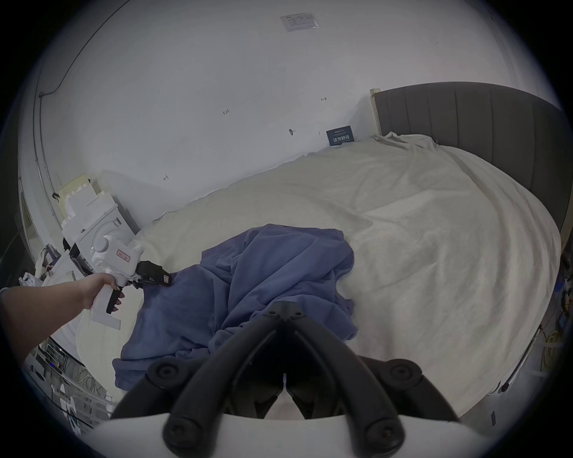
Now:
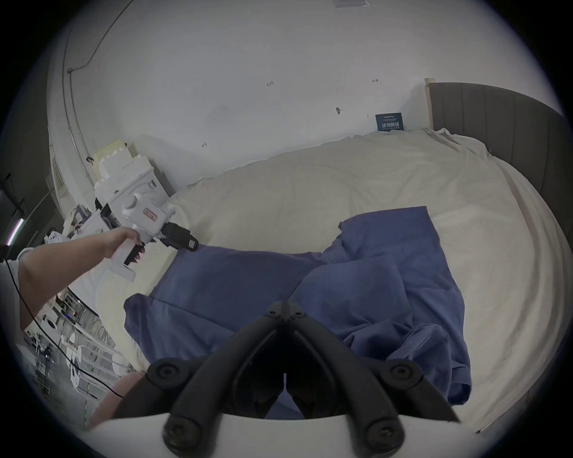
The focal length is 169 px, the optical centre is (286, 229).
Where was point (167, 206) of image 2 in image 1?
[135, 244]
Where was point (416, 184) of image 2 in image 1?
[370, 185]
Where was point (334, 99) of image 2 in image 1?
[286, 122]
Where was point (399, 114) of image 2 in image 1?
[349, 127]
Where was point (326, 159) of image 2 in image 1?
[284, 178]
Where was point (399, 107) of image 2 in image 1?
[347, 120]
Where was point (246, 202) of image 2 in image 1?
[213, 228]
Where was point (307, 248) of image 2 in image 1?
hidden
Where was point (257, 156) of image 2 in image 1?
[218, 185]
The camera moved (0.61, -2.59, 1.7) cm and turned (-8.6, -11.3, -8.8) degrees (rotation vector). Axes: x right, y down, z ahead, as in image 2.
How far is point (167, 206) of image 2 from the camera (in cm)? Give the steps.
Match in image 1: (135, 244)
Lens distortion: too large to triangulate
Depth ≈ 98.3 cm
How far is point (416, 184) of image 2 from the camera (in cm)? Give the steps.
Match in image 1: (370, 185)
Lens distortion: too large to triangulate
Depth ≈ 32.5 cm
